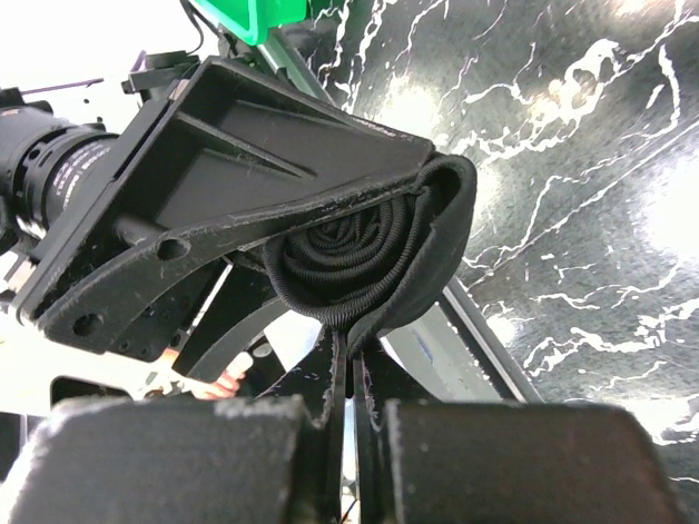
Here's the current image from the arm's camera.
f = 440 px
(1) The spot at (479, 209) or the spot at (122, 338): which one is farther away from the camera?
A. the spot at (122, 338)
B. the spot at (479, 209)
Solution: B.
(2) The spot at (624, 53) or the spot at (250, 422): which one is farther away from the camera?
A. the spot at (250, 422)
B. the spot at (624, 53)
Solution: B.
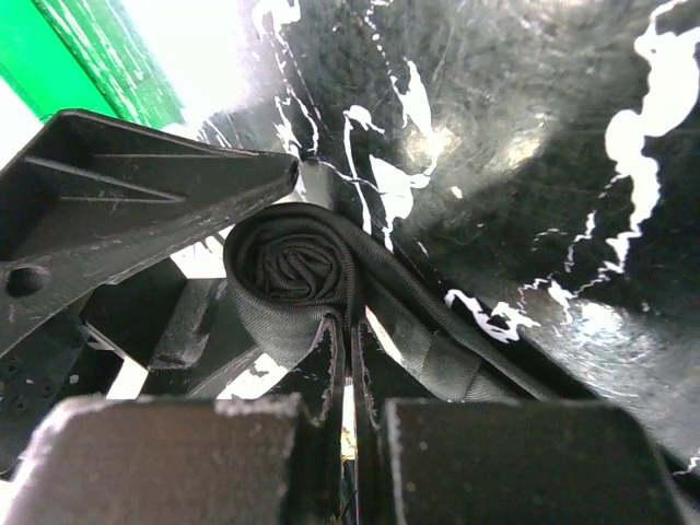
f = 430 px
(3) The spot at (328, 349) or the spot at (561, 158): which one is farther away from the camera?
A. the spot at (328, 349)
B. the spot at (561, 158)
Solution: A.
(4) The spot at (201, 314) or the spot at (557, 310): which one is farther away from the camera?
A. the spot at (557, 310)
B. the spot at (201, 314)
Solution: B.
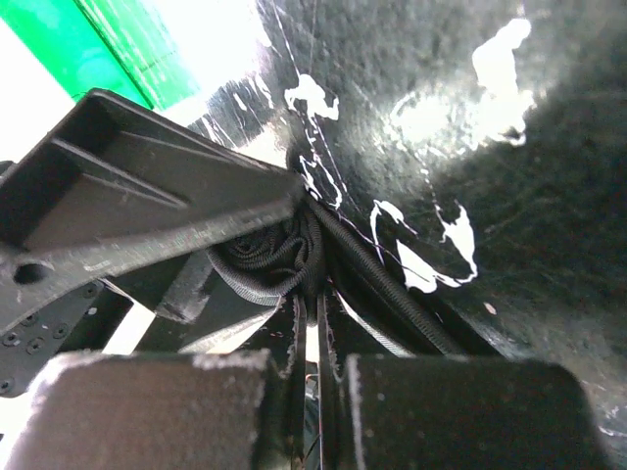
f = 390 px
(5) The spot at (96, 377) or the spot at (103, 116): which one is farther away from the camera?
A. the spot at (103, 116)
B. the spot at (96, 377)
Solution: A.
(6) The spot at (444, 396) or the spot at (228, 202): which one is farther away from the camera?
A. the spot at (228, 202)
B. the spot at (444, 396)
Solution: A.
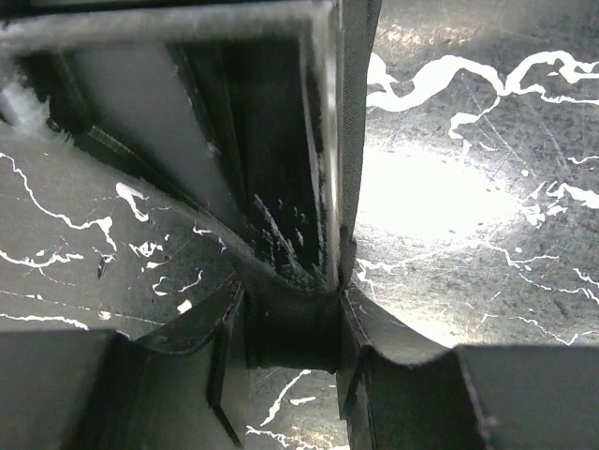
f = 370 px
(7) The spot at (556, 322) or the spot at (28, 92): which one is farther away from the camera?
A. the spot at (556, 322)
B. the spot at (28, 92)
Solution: A.
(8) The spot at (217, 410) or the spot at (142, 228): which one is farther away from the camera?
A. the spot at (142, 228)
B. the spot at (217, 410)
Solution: A.
